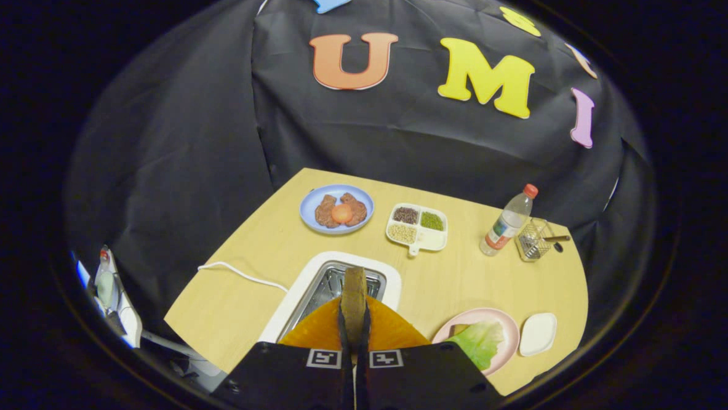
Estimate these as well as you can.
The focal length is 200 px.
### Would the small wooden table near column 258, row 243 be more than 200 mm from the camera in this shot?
Yes.

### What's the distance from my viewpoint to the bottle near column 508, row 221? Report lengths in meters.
0.370 m.

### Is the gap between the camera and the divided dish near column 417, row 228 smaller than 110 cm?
Yes.

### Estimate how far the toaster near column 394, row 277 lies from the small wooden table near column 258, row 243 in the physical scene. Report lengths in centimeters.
36.7 cm.

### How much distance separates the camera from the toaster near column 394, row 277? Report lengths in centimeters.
22.2 cm.

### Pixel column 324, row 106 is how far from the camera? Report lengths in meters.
0.659 m.

